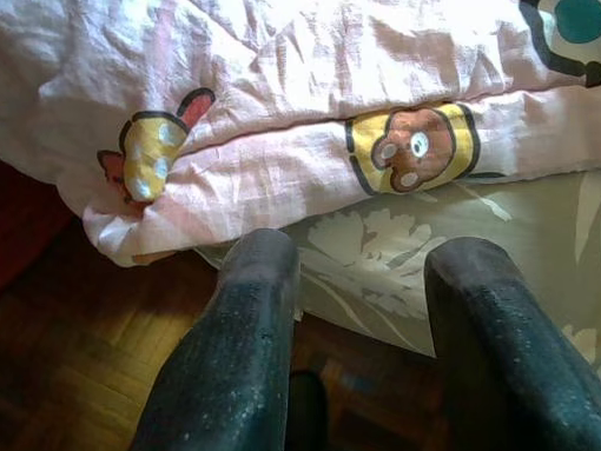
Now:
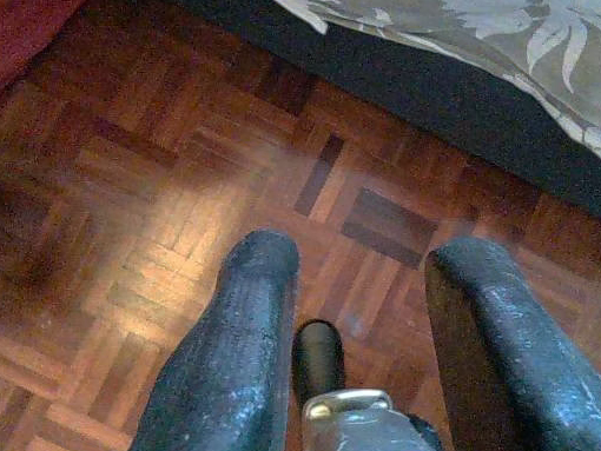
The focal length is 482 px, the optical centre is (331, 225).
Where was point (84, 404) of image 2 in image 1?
out of view
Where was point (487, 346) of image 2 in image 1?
on the gripper
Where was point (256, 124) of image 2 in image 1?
hidden
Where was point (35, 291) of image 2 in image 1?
out of view
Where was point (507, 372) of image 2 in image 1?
on the gripper
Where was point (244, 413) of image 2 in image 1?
on the gripper
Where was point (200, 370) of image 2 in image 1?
on the gripper
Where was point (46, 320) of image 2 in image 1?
out of view
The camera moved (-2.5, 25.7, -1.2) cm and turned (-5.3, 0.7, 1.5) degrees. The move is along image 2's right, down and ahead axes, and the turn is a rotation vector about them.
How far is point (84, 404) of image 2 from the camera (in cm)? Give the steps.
Same point in image 1: out of view, so can't triangulate
Estimated depth: about 65.2 cm
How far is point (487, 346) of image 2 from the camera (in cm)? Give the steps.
Same point in image 1: it moves with the camera, so can't triangulate
Estimated depth: about 6.7 cm
